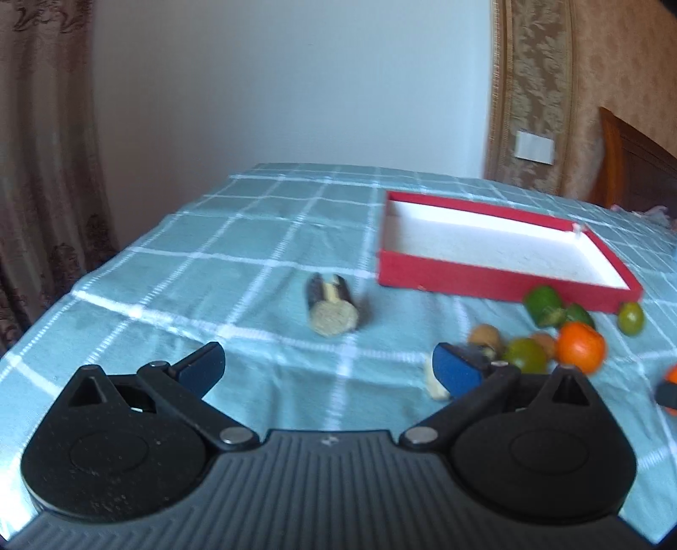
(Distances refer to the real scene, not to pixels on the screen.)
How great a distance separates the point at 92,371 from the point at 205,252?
270mm

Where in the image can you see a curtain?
[42, 170]

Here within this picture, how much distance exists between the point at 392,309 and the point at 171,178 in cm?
89.0

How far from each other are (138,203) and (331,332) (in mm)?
962

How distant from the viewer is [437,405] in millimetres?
168

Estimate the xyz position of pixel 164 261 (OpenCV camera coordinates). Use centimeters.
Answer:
(-18.3, -0.7, 31.6)

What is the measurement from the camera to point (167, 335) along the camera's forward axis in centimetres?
21.4

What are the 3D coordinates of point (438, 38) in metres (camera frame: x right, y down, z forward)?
(0.330, -0.692, 0.727)

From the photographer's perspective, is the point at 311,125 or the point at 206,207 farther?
the point at 311,125

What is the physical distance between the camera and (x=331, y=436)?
6.0 centimetres

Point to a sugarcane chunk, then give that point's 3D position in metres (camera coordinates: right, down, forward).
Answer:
(332,310), at (0.002, 0.029, 0.216)

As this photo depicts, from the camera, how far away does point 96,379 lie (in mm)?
71

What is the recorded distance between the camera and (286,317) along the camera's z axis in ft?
0.794

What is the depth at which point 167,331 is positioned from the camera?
0.217 m

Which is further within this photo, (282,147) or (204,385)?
(282,147)

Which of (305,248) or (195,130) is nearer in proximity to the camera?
(305,248)

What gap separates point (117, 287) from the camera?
265 mm

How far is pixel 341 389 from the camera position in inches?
7.14

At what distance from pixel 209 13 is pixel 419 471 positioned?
3.435ft
